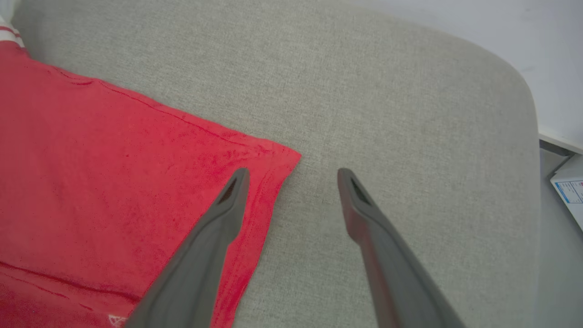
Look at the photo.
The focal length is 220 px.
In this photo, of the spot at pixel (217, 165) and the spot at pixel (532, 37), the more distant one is the spot at pixel (532, 37).
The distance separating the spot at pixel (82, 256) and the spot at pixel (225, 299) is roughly 12 centimeters.
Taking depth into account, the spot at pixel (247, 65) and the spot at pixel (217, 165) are 11 centimeters apart.
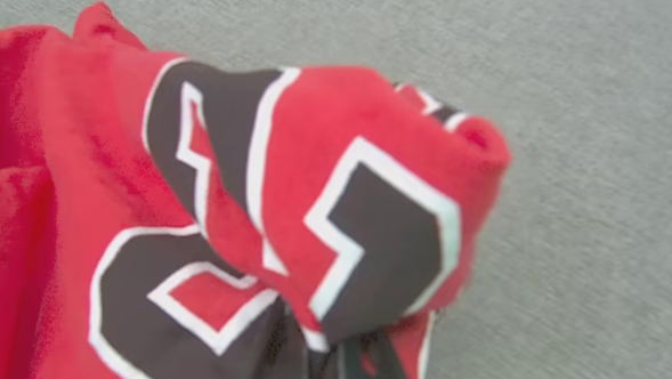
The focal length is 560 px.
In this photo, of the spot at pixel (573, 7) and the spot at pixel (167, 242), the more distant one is the spot at pixel (573, 7).
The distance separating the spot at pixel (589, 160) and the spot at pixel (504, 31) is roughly 7 centimeters.
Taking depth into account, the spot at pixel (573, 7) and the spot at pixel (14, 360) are 27 centimeters apart.
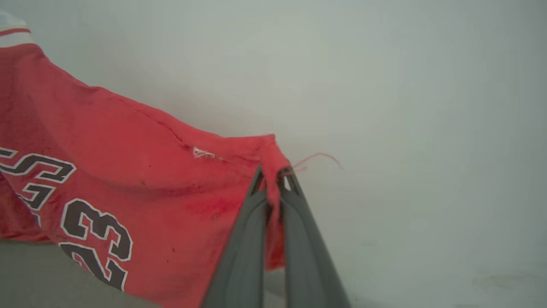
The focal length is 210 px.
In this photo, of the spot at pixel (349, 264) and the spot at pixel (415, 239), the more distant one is the spot at pixel (349, 264).
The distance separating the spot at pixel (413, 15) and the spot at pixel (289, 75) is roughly 14 centimeters.
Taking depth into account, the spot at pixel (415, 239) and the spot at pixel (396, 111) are 20 centimeters apart.
